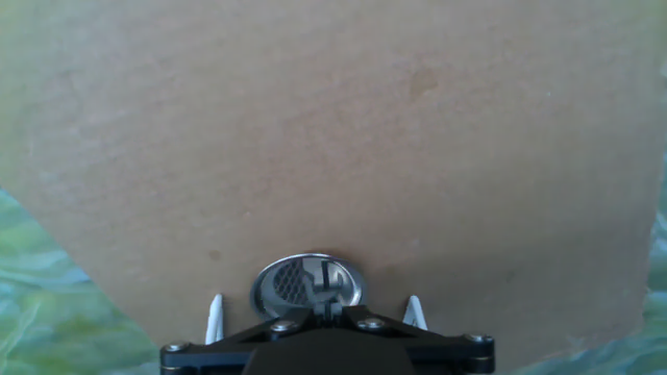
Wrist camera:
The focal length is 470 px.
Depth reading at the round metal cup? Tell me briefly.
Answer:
Looks like 25.0 cm.
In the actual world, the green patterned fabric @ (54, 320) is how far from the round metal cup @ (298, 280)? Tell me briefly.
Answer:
Best guess: 14.1 cm.
